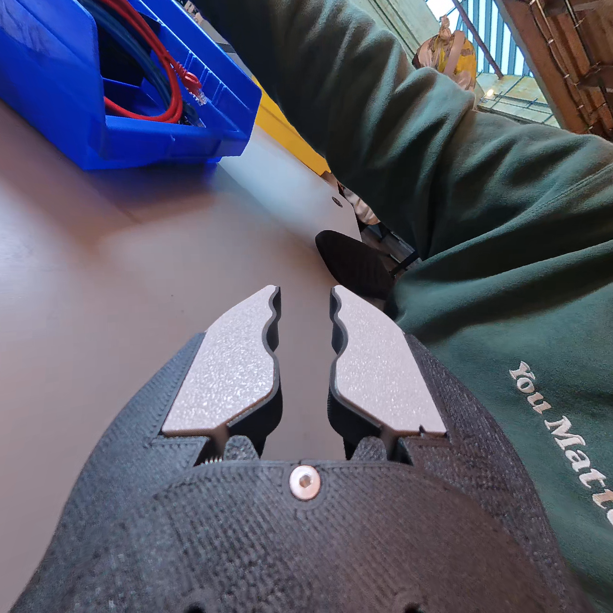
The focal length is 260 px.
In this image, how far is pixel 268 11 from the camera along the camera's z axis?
0.797ft

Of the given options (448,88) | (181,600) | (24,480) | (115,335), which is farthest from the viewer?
(448,88)

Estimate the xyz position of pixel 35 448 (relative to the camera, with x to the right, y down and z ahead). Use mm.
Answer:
(-114, 60, 108)

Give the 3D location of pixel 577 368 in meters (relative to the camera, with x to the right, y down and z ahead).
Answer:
(0.210, 0.048, 0.200)

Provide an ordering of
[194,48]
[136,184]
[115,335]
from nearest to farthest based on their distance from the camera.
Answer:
[115,335]
[136,184]
[194,48]

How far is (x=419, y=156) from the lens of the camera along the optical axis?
280mm

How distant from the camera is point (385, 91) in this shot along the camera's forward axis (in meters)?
0.260

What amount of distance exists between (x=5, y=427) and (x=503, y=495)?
0.174 m

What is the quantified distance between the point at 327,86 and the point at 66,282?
29.2 cm

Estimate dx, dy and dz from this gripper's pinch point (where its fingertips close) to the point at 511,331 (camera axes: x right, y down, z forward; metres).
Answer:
(0.193, 0.033, 0.097)

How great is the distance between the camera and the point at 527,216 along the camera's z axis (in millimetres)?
234

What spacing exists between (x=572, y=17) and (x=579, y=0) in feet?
0.621

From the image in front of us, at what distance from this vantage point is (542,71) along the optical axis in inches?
150.64

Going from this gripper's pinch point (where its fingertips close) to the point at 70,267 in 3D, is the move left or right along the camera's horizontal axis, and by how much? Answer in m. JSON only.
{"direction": "left", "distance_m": 0.145}

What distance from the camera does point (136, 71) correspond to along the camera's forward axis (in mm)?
311

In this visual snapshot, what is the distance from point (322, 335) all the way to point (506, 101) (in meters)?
7.048

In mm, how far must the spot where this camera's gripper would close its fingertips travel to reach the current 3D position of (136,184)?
207

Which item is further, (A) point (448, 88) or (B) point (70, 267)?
(A) point (448, 88)

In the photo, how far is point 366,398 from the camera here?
0.071m

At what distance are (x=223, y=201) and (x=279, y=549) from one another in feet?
1.081

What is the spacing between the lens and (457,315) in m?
0.272

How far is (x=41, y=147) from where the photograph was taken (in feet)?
0.638

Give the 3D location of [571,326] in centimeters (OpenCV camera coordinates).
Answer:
(21.9, 1.7, 21.3)

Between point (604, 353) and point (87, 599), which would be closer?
point (87, 599)

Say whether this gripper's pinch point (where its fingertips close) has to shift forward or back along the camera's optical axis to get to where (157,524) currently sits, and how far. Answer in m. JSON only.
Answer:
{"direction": "back", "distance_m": 0.100}

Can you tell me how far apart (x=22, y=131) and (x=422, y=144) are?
34.7 centimetres

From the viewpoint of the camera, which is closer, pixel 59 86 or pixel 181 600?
pixel 181 600
